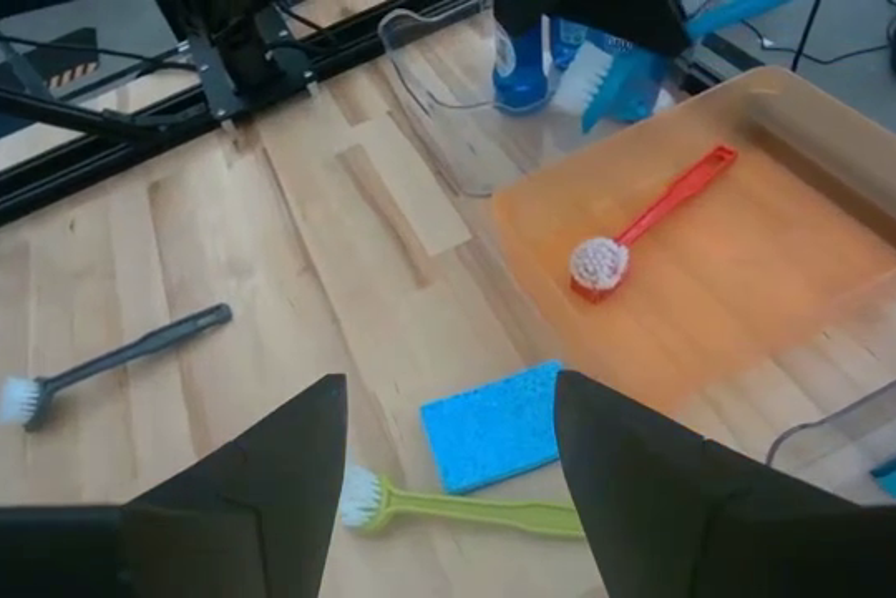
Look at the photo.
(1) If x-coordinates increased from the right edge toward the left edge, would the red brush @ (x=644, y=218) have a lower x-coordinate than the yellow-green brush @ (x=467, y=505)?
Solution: Yes
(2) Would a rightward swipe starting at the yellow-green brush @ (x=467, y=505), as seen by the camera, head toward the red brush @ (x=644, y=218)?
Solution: Yes
